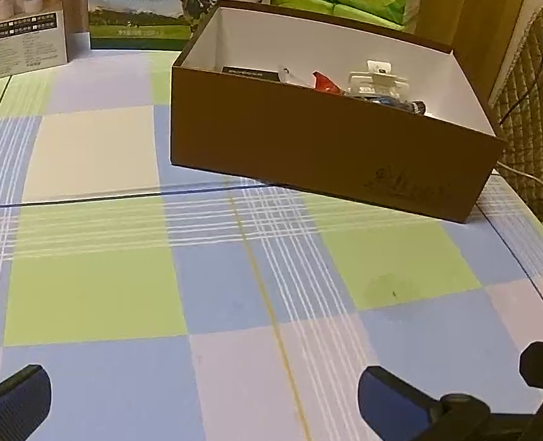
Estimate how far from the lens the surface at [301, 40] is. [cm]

It's 63.5 centimetres away.

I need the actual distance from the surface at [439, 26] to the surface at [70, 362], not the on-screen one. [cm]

Straight line: 99.9 centimetres.

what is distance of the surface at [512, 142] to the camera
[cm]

The camera is 101.6 centimetres from the surface at [512, 142].

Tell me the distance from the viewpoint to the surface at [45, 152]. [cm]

Roughly 49.6 centimetres from the viewpoint.

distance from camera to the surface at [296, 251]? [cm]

Depth: 44.3 centimetres.

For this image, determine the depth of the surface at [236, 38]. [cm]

Estimated at 64.4 centimetres.

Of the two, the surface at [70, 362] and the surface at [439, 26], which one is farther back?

The surface at [439, 26] is farther.

